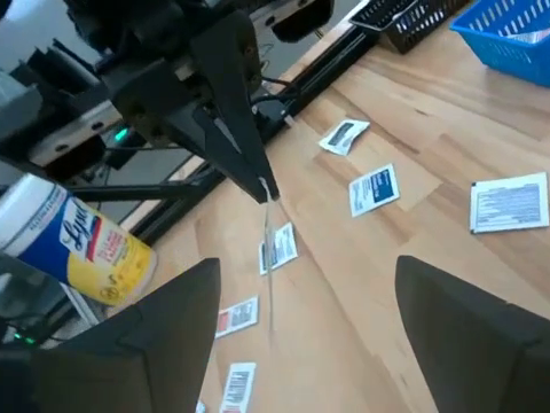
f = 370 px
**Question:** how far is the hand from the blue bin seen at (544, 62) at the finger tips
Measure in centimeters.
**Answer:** 30.4cm

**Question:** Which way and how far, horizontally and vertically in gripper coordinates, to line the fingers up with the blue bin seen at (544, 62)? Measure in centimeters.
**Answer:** right by 20.3cm, up by 6.2cm

